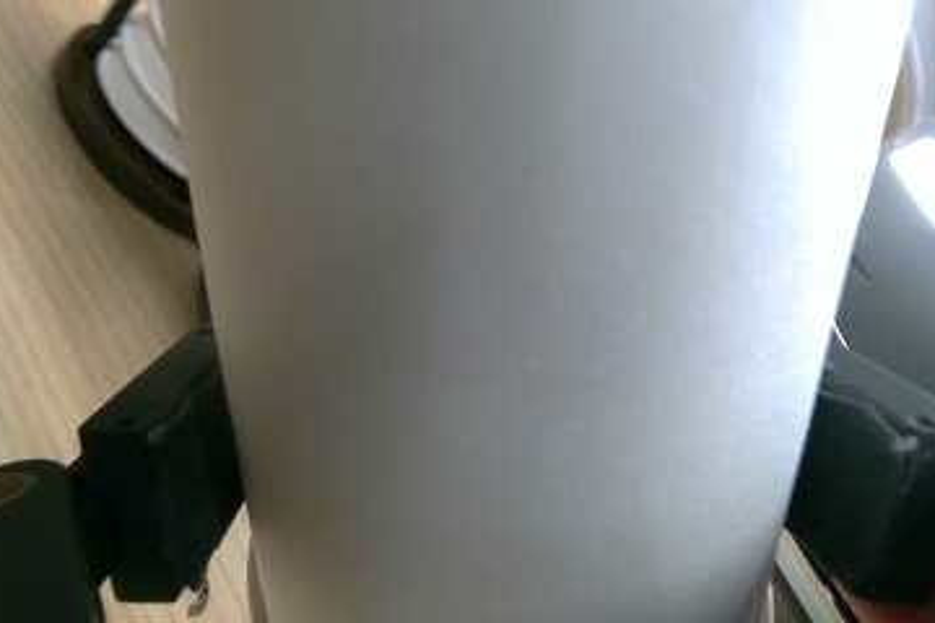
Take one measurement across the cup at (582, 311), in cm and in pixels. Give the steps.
Physical size ≈ 6.3 cm
Edge pixels: (214, 311), (835, 311)
Apparent size = 835 - 214 = 621 px
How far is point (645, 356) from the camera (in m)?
0.049
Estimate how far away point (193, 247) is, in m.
0.226
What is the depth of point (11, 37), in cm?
20.2
